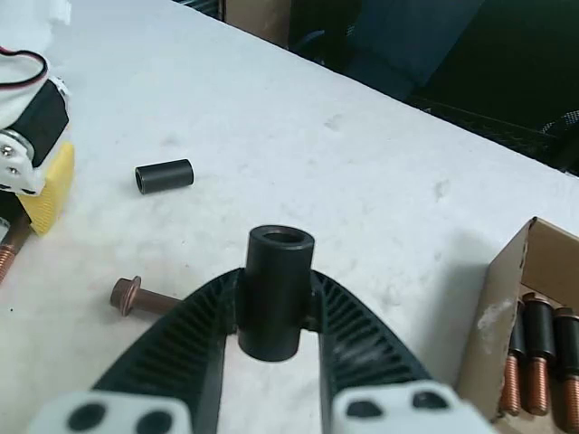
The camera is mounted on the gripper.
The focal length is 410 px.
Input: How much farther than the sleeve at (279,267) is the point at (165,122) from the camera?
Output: About 206 millimeters further away.
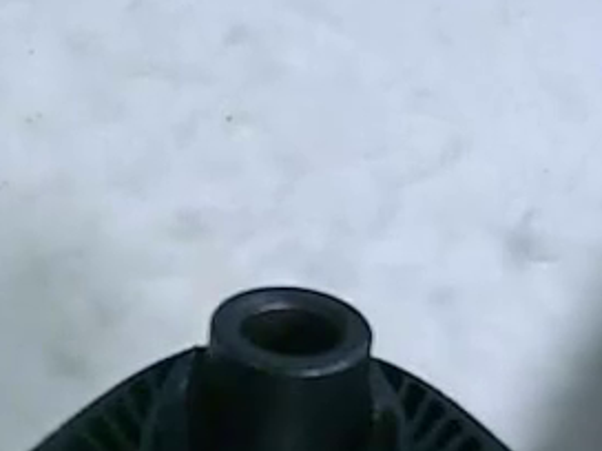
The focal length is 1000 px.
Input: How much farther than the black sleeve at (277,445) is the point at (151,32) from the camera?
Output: About 135 millimeters further away.
